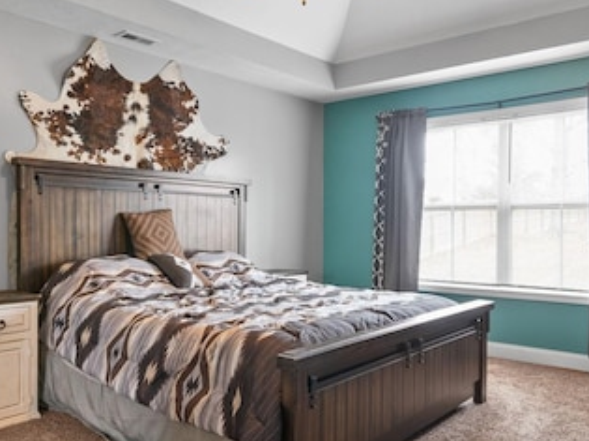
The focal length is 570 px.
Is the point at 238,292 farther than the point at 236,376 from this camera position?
Yes

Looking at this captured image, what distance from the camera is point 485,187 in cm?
539

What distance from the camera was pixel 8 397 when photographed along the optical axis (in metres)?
3.06

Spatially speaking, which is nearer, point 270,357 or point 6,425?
point 270,357

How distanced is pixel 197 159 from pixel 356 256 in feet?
6.85

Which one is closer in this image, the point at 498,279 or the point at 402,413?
the point at 402,413

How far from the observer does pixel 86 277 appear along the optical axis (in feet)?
11.1

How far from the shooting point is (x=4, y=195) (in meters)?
3.49

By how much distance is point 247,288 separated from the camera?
3881 mm

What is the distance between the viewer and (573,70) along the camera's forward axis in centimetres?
482

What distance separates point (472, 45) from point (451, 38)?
0.20m

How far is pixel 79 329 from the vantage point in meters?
3.07

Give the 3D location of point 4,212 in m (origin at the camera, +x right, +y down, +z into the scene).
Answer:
(-1.89, -0.05, 3.49)

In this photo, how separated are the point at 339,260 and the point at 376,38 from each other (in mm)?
2251

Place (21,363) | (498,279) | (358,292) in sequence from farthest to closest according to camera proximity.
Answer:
(498,279), (358,292), (21,363)

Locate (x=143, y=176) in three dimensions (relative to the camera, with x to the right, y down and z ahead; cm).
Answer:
(-117, -33, 424)

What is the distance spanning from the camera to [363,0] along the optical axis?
4976 mm

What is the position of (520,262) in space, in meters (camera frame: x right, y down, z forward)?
(1.95, 0.38, 5.20)

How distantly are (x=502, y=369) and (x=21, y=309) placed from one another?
12.1 ft

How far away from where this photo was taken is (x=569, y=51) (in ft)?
15.0

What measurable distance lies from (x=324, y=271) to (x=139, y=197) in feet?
8.49

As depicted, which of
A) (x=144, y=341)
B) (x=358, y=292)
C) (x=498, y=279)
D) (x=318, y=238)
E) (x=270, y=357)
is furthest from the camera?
(x=318, y=238)

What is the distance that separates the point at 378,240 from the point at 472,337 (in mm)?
2167
